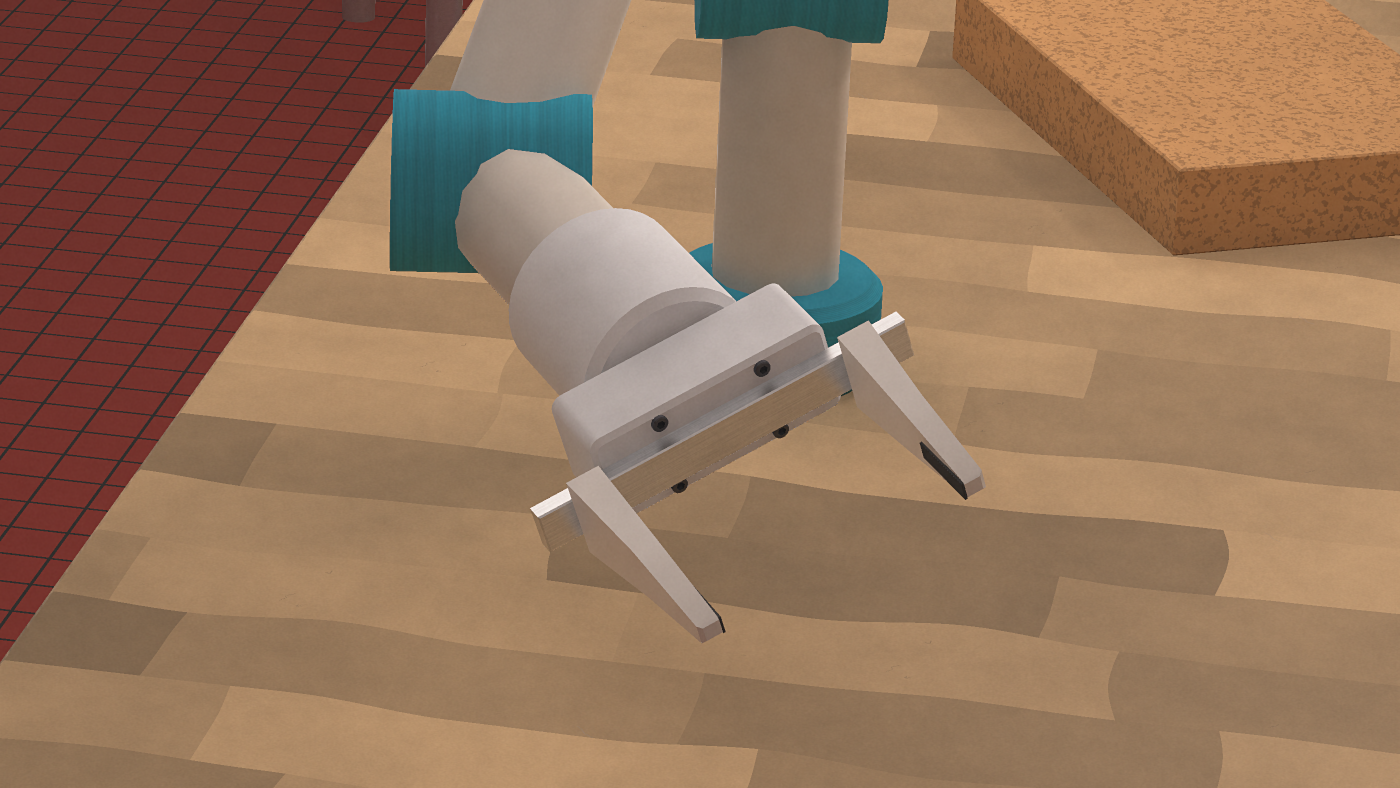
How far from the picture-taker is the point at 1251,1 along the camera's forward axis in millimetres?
1877

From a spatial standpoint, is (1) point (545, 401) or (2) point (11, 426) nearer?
(1) point (545, 401)

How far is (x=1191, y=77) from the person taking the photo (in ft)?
5.870

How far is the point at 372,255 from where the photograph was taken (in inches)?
66.03

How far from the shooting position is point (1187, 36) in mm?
1834

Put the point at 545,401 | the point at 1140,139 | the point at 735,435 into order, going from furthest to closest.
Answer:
the point at 1140,139
the point at 545,401
the point at 735,435

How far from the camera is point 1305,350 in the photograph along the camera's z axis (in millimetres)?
1632

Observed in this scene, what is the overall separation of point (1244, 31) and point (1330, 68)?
0.050m

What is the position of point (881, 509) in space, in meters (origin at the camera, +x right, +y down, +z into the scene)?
(0.058, 0.037, 1.495)

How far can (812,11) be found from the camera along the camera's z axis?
152.0 centimetres

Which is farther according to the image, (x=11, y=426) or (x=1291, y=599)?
(x=11, y=426)

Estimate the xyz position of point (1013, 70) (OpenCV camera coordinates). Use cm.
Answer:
(12.4, -12.8, 183.9)

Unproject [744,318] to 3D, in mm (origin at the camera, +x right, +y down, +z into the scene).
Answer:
(13, -22, 1337)

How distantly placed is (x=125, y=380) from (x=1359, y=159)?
5.332 feet

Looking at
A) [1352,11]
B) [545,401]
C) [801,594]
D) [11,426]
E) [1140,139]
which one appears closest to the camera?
[801,594]

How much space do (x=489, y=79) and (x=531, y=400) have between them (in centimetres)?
16.3

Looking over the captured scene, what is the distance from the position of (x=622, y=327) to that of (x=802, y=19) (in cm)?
22.3

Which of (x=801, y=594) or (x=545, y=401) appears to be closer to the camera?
(x=801, y=594)

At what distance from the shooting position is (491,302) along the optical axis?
164.1 cm

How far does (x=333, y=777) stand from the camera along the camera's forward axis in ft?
4.311

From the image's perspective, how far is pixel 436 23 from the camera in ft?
11.593

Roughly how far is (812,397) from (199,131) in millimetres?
2382

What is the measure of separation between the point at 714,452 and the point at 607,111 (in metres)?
0.519
